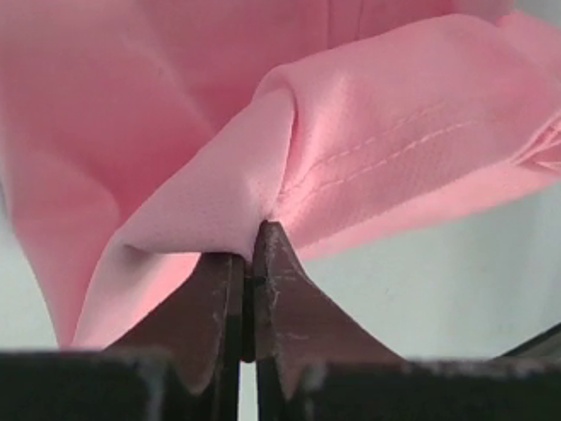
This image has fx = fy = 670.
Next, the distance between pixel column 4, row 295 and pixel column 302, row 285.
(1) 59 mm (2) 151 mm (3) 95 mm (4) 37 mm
(2)
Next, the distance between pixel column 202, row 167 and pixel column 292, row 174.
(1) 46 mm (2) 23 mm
(2)
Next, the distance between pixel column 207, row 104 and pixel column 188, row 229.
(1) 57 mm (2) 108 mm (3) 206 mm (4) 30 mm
(2)
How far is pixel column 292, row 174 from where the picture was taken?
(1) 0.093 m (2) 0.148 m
(2)
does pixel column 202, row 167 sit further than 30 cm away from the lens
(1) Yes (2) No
(2)
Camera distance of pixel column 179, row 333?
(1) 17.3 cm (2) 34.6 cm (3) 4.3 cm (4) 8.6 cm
(4)
